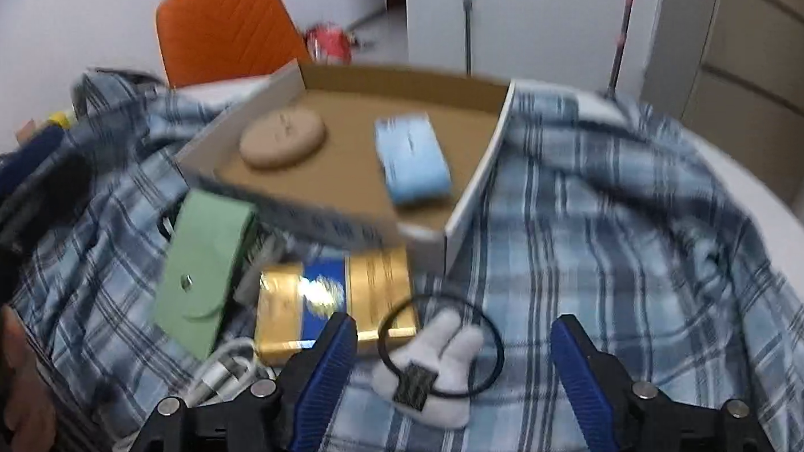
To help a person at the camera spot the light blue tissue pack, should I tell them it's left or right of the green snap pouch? right
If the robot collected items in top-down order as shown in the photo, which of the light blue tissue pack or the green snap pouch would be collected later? the green snap pouch
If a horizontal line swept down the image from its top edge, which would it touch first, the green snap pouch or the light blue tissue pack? the light blue tissue pack
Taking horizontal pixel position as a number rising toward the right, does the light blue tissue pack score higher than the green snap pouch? yes
